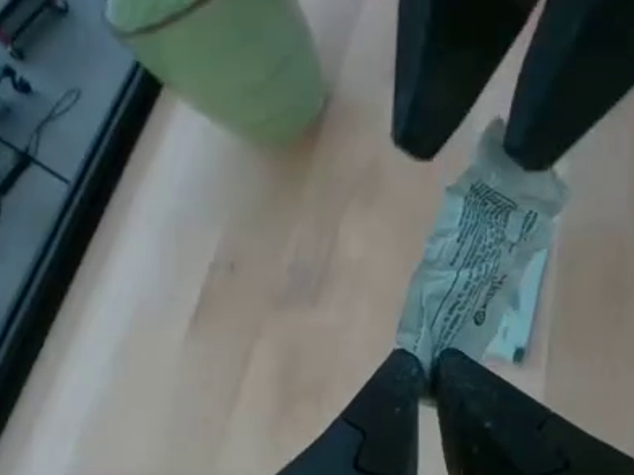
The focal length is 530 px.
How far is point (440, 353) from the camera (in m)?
0.108
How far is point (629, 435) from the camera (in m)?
0.183
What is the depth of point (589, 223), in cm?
22.2
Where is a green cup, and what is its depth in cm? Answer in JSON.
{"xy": [215, 33], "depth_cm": 23.6}
